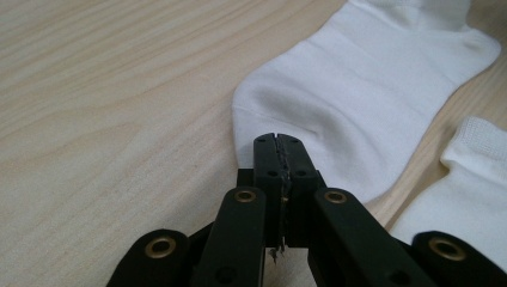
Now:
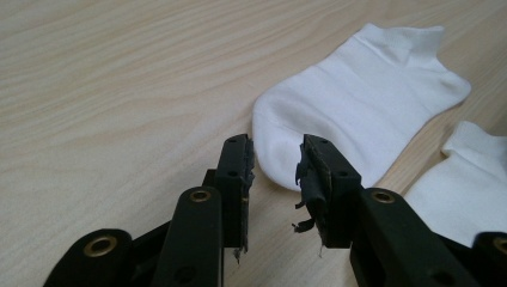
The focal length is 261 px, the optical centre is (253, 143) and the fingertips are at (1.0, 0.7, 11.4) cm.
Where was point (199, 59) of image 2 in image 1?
[140, 51]
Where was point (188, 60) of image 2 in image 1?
[126, 54]
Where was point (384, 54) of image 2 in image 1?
[389, 17]
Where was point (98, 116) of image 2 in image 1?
[7, 139]
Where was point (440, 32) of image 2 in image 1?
out of view
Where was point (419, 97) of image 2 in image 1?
[437, 66]
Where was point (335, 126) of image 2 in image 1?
[338, 113]
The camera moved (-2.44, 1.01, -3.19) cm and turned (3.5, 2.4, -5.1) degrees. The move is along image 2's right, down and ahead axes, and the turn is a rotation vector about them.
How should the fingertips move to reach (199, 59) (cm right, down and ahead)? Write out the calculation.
Match in image 1: (140, 51)
Lens distortion: small
With the camera's turn undone = (140, 51) rotated by (-3.5, -2.4, 5.1) degrees = (137, 57)
Shift in x = 137 − 199 = -62 px
Pixels from centre = 137 − 253 = -116 px
Depth = (focal length × move right − pixels from centre × move ahead) ÷ shift = (261 × (-2.44) − (-116) × (-3.19)) ÷ (-62) = (-636.84 − 370.04) ÷ (-62) = -1006.88 ÷ (-62) = 16.2 cm
Right of the camera = (x − centre x) × depth ÷ focal length = (199 − 253) × 16.2 ÷ 261 = -3.4 cm
Down from the camera = (y − centre y) × depth ÷ focal length = (59 − 143) × 16.2 ÷ 261 = -5.2 cm
Offset = (right, down, depth) − fingertips = (-3.4, -5.2, 16.2) − (1.0, 0.7, 11.4) = (-4.4, -5.9, 4.8) cm
Between the fingers? no
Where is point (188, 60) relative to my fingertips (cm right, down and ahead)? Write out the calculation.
Match in image 1: (126, 54)
Lens distortion: small
With the camera's turn undone = (126, 54) rotated by (-3.5, -2.4, 5.1) degrees = (123, 58)
Shift in x = 123 − 188 = -65 px
Pixels from centre = 123 − 253 = -130 px
Depth = (focal length × move right − pixels from centre × move ahead) ÷ shift = (261 × (-2.44) − (-130) × (-3.19)) ÷ (-65) = (-636.84 − 414.7) ÷ (-65) = -1051.54 ÷ (-65) = 16.2 cm
Right of the camera = (x − centre x) × depth ÷ focal length = (188 − 253) × 16.2 ÷ 261 = -4.0 cm
Down from the camera = (y − centre y) × depth ÷ focal length = (60 − 143) × 16.2 ÷ 261 = -5.2 cm
Offset = (right, down, depth) − fingertips = (-4.0, -5.2, 16.2) − (1.0, 0.7, 11.4) = (-5.0, -5.9, 4.8) cm
Between the fingers? no
